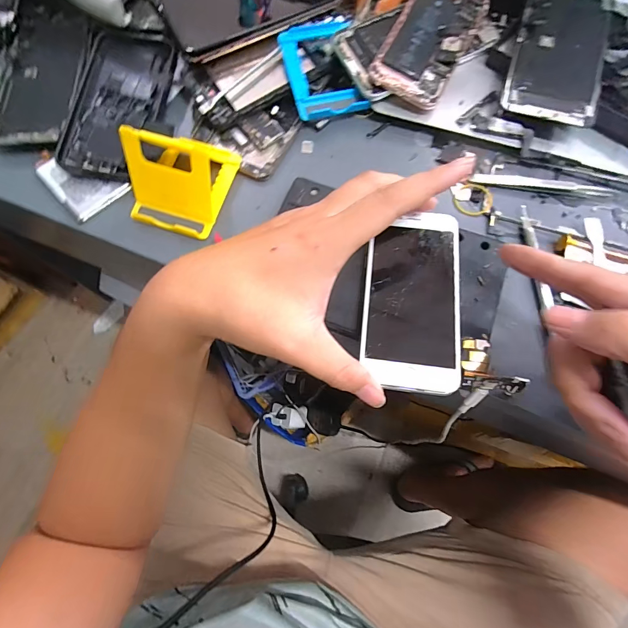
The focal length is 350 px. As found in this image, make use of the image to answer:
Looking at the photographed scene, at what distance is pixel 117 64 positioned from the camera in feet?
1.045

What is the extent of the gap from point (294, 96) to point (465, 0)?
188 millimetres

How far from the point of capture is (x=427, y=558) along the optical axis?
43.3 cm

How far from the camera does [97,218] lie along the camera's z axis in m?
0.297

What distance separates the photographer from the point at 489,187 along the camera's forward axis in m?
0.300

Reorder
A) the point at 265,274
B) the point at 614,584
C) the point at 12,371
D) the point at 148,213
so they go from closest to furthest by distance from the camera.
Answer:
1. the point at 265,274
2. the point at 148,213
3. the point at 614,584
4. the point at 12,371

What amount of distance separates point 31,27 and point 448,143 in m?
0.426

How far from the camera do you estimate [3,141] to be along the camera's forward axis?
0.299 metres

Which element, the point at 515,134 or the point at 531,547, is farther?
the point at 531,547

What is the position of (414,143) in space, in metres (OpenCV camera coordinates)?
(0.091, -0.154, 0.317)

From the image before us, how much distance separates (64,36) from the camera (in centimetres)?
34.7

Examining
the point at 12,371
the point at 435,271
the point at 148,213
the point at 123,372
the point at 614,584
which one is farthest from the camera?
the point at 12,371

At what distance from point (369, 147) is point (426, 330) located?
0.183m

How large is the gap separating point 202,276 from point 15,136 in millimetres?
252

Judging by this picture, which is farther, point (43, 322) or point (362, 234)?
point (43, 322)

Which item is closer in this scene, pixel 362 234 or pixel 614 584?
pixel 362 234

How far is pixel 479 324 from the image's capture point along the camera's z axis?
0.821ft

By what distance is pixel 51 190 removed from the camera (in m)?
0.298

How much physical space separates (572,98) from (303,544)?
55.6 centimetres

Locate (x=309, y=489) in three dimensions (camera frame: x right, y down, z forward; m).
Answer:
(-0.012, 0.451, 0.901)

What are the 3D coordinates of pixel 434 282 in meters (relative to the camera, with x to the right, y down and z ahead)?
(0.086, -0.022, 0.250)

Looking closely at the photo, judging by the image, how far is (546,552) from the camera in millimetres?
393

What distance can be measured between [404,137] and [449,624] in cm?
50.8
